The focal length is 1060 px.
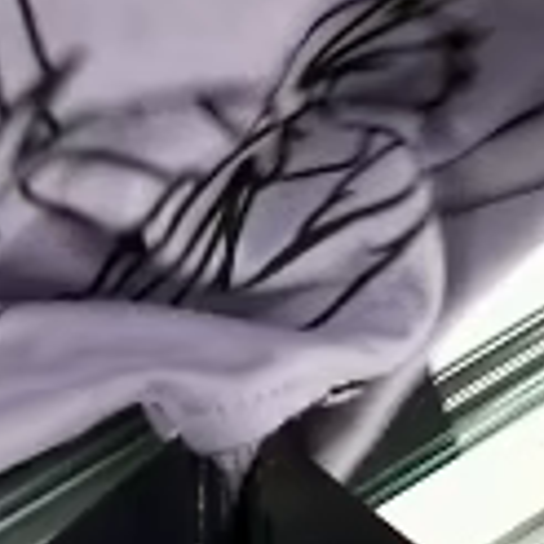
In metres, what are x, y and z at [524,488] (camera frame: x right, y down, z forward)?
(0.075, 0.065, 0.324)

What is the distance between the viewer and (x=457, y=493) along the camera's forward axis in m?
0.314

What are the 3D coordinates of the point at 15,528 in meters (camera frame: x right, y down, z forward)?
(-0.068, 0.068, 0.277)

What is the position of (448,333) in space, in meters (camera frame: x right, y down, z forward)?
(0.047, 0.016, 0.286)

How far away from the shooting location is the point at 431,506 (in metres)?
0.312

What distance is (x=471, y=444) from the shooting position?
0.308 m

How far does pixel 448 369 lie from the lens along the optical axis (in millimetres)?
292

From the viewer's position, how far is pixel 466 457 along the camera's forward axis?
0.309 m

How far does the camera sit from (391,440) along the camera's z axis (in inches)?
11.59

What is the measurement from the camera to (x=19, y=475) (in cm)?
26.9

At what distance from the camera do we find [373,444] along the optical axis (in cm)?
29.2

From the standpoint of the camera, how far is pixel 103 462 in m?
0.275
